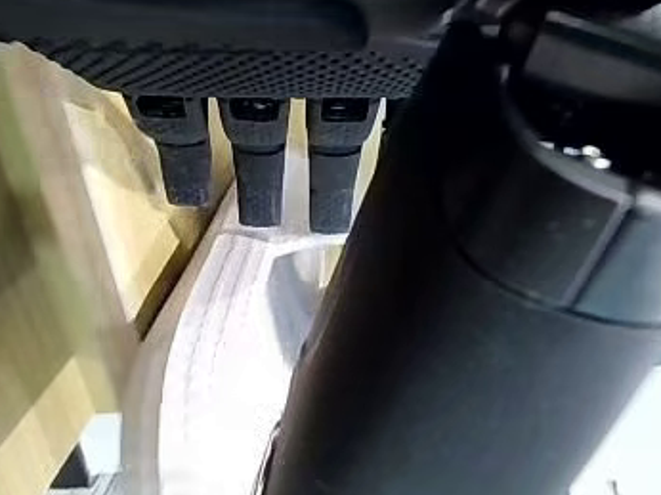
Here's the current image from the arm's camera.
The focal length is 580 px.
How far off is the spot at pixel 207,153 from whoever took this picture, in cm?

roughly 14.0 cm

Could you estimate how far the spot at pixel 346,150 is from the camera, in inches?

roughly 5.9 in

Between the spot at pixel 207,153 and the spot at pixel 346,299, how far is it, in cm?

roughly 8.3 cm

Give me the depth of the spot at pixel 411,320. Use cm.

roughly 6.2 cm

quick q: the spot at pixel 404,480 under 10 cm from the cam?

yep

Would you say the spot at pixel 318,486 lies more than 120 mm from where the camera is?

nope

